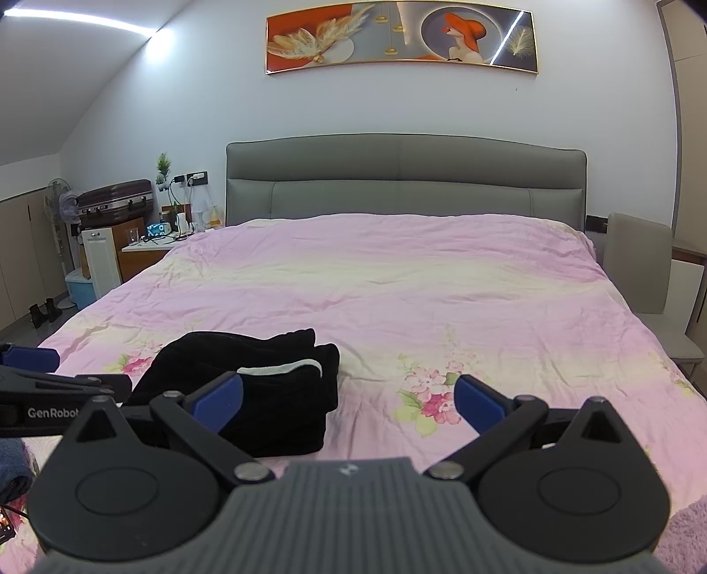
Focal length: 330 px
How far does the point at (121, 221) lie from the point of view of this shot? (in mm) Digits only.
1704
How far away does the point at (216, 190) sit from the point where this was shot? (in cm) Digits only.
184
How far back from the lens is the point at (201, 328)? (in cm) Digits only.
73
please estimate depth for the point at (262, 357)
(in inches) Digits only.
21
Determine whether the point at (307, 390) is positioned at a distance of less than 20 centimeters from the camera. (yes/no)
No.
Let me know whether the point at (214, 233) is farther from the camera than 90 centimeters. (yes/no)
Yes.
